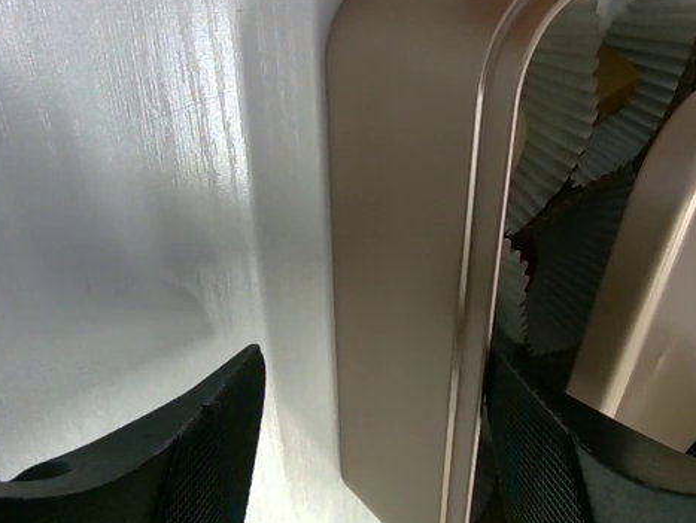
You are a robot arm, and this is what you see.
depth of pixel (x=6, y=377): 13.0 centimetres.
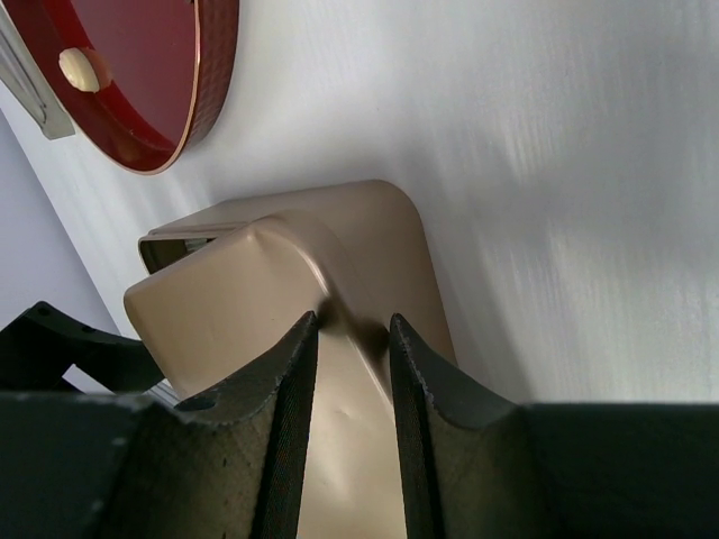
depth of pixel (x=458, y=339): 20.3 centimetres.
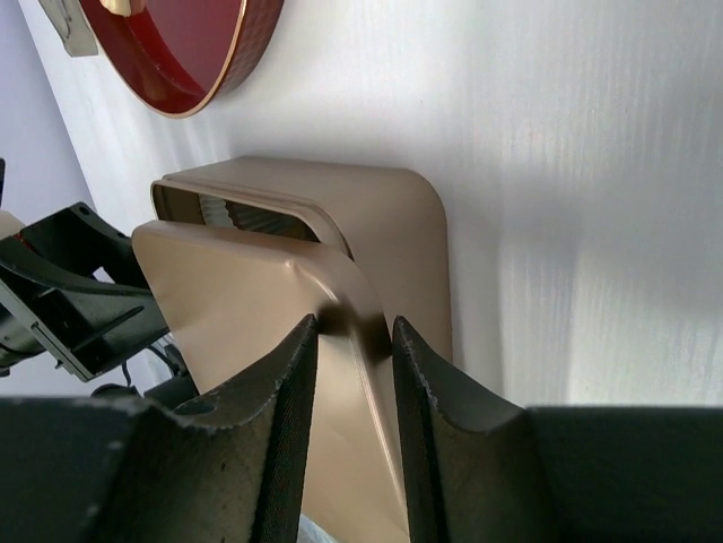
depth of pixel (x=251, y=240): 17.2 centimetres.
